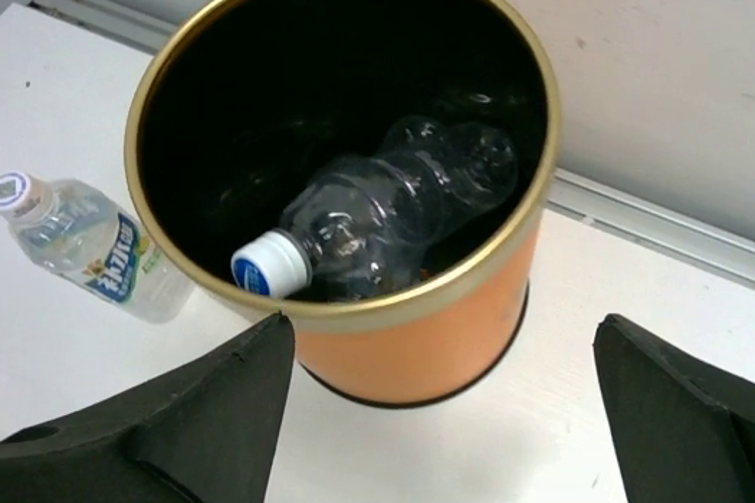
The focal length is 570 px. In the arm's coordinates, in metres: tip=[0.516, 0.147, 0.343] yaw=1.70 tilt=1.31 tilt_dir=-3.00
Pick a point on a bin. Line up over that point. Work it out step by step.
Bin: pixel (295, 68)
Where the gripper would land: (466, 456)
Gap right in the image ≈ -0.107 m
Gap up in the image ≈ 0.225 m
Image right, in the arm's axes = (cos(yaw), sin(yaw)) = (cos(1.70), sin(1.70)) = (-0.129, 0.992)
Image up, in the arm's axes = (-sin(yaw), cos(yaw)) = (-0.992, -0.129)
Move = gap right · image right + gap up · image up = -0.107 · (-0.129, 0.992) + 0.225 · (-0.992, -0.129) = (-0.209, -0.135) m
Goal = tip + move = (0.516, 0.147) + (-0.209, -0.135) = (0.307, 0.012) m
Distance to move = √((-0.209)² + (-0.135)²) = 0.249 m
Lined up already (within 0.02 m)? 0.249 ≥ 0.02, so no
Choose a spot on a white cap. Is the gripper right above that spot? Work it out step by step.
White cap: pixel (17, 194)
Where the gripper would land: (466, 456)
Gap right in the image ≈ -0.277 m
Gap up in the image ≈ 0.138 m
Image right, in the arm's axes = (cos(yaw), sin(yaw)) = (cos(1.70), sin(1.70)) = (-0.129, 0.992)
Image up, in the arm's axes = (-sin(yaw), cos(yaw)) = (-0.992, -0.129)
Move = gap right · image right + gap up · image up = -0.277 · (-0.129, 0.992) + 0.138 · (-0.992, -0.129) = (-0.101, -0.293) m
Goal = tip + move = (0.516, 0.147) + (-0.101, -0.293) = (0.415, -0.146) m
Distance to move = √((-0.101)² + (-0.293)²) = 0.310 m
Lined up (within 0.02 m)? 0.310 ≥ 0.02, so no
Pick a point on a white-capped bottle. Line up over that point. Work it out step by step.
White-capped bottle: pixel (72, 230)
Where the gripper would land: (466, 456)
Gap right in the image ≈ -0.265 m
Gap up in the image ≈ 0.132 m
Image right, in the arm's axes = (cos(yaw), sin(yaw)) = (cos(1.70), sin(1.70)) = (-0.129, 0.992)
Image up, in the arm's axes = (-sin(yaw), cos(yaw)) = (-0.992, -0.129)
Move = gap right · image right + gap up · image up = -0.265 · (-0.129, 0.992) + 0.132 · (-0.992, -0.129) = (-0.097, -0.280) m
Goal = tip + move = (0.516, 0.147) + (-0.097, -0.280) = (0.419, -0.133) m
Distance to move = √((-0.097)² + (-0.280)²) = 0.296 m
Lined up already (within 0.02 m)? 0.296 ≥ 0.02, so no
